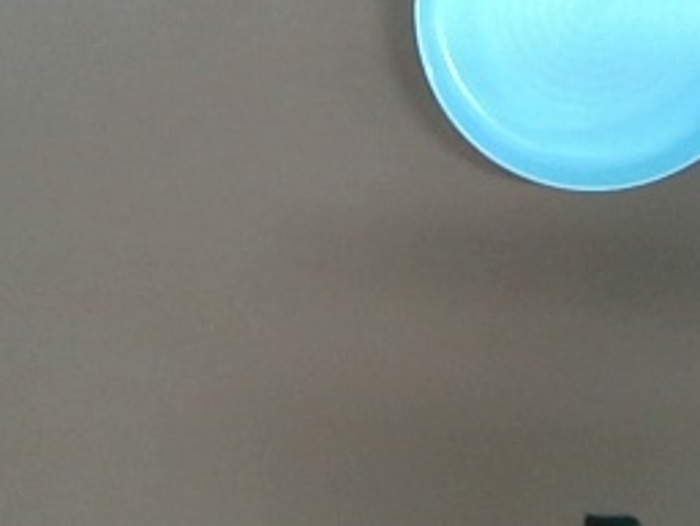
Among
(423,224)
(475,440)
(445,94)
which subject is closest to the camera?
(445,94)

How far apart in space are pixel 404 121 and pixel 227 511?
24.6 centimetres

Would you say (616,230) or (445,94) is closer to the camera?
(445,94)

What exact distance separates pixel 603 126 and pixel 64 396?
32.8 cm

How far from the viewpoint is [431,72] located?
0.520m

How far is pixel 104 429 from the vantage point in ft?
1.967

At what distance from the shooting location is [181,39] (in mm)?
535

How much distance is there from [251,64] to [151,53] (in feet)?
0.171

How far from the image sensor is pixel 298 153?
0.553 m

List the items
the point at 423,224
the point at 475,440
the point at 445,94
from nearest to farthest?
the point at 445,94
the point at 423,224
the point at 475,440

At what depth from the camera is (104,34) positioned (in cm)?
53.4

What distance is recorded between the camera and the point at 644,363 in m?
0.590

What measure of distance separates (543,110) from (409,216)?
8.9cm

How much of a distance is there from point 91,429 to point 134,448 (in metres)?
0.027

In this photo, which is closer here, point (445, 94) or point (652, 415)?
point (445, 94)

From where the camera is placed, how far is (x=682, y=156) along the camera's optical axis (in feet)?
1.766

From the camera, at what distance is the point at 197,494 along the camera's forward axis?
2.007 feet

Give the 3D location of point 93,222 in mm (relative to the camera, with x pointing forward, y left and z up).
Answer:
(563, 137, 23)

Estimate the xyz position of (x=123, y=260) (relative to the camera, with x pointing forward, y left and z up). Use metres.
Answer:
(0.570, 0.122, 0.002)

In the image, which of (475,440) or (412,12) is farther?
(475,440)

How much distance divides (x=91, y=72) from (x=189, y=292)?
0.129 meters

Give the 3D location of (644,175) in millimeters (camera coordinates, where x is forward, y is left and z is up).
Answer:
(540, -150, 45)

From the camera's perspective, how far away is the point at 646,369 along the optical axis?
1.940ft
